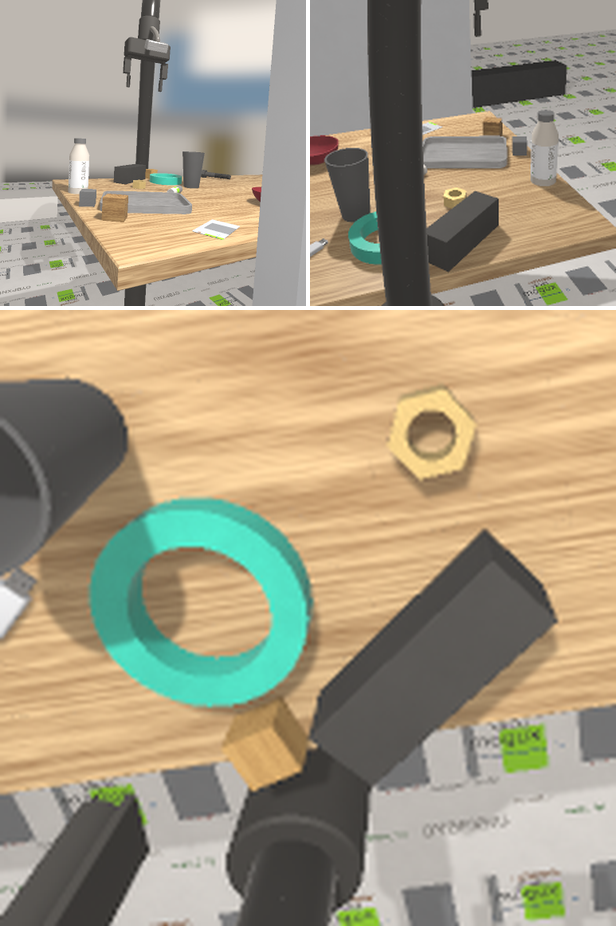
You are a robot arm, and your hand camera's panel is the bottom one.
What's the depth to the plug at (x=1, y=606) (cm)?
44.5 cm

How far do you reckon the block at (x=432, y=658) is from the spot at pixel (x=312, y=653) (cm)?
9.1 cm

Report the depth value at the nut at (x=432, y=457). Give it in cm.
36.9 cm

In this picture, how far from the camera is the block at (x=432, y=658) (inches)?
14.5 in

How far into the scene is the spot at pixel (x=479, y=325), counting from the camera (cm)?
35.2 cm

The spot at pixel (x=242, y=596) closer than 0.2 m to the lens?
No

